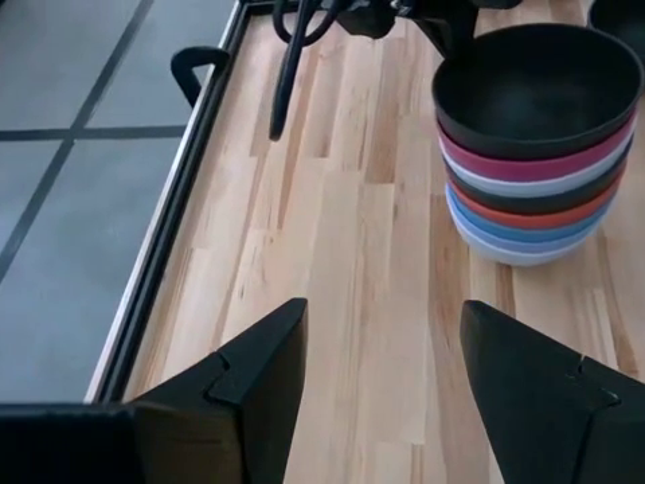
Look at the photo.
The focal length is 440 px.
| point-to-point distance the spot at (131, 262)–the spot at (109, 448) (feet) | 5.9 |
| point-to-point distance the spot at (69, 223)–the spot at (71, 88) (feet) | 3.1 |
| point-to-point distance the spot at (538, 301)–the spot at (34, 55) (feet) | 10.2 |
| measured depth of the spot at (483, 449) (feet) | 1.2 |
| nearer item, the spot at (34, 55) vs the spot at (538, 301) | spot at (538, 301) |
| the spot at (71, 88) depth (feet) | 7.8 |
